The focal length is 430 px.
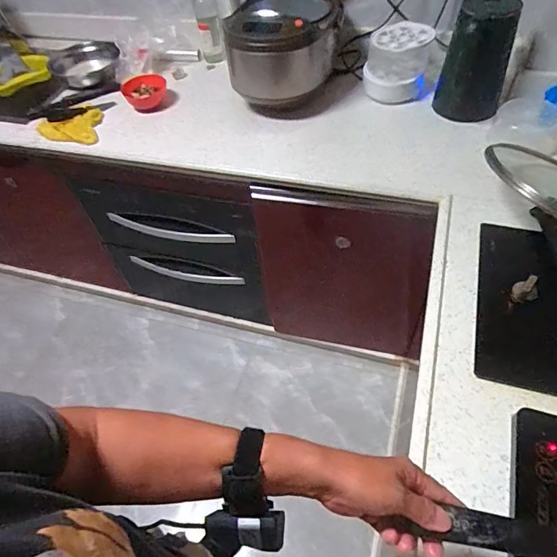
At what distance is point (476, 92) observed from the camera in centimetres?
99.6

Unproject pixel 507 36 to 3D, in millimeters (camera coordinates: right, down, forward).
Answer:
(484, -511, 907)

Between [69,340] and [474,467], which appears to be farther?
[69,340]

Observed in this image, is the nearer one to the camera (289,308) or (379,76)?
(379,76)

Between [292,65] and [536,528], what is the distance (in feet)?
3.256

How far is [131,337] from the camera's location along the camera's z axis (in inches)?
65.48

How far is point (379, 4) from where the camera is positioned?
1.070 m

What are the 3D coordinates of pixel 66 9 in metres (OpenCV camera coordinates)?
(-0.719, -0.912, 1.455)

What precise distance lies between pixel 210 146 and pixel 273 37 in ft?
0.937

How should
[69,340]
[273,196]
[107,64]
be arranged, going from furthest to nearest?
1. [69,340]
2. [107,64]
3. [273,196]

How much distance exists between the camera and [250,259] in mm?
1298

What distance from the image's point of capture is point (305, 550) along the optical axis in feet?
3.739

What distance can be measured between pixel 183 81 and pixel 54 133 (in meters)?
0.383

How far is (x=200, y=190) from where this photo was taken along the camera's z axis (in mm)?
1104

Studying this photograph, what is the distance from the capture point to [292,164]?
1019 mm

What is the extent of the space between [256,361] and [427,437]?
1007mm

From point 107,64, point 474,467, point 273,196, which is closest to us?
point 474,467

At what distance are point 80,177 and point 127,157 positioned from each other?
0.248 meters

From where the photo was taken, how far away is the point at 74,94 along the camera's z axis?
123.1 centimetres

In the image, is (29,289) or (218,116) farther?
(29,289)

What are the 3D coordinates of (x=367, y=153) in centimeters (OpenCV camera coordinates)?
(20.2, -28.6, 97.8)

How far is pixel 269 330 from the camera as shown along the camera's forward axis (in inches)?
61.42

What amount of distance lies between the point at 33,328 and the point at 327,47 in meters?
1.495
